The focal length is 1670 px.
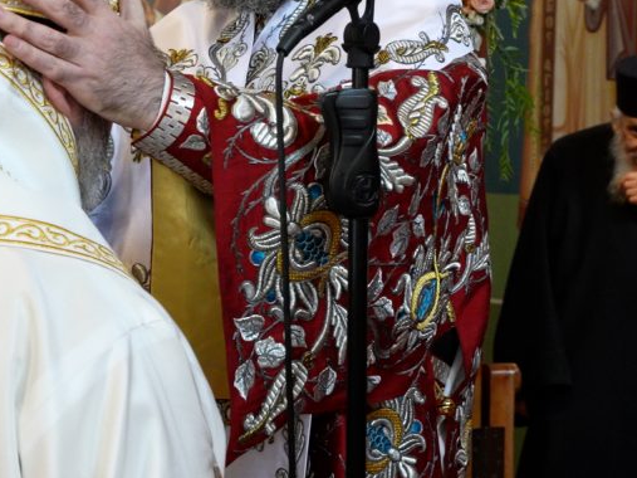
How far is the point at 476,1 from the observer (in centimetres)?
391

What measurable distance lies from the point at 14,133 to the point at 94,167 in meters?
0.35

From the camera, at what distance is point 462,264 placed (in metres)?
2.55

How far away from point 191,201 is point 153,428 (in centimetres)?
91

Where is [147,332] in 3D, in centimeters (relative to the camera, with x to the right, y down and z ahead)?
(-16, 9, 158)

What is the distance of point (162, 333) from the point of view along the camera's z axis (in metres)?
1.59

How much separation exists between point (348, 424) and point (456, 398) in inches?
25.3

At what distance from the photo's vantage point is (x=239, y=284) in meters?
2.26

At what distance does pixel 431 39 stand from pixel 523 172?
5.27 meters

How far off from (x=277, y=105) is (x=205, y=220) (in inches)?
12.2

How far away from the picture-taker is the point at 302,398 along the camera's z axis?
7.62ft

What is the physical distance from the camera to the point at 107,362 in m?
1.53

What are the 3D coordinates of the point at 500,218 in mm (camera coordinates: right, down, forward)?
(841, -99, 7789)

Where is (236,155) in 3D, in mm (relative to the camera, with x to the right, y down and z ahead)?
(-111, -113, 2255)

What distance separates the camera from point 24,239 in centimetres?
158

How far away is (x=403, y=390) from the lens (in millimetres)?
2492

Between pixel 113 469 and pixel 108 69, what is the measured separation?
563 millimetres

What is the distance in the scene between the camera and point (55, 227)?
5.31ft
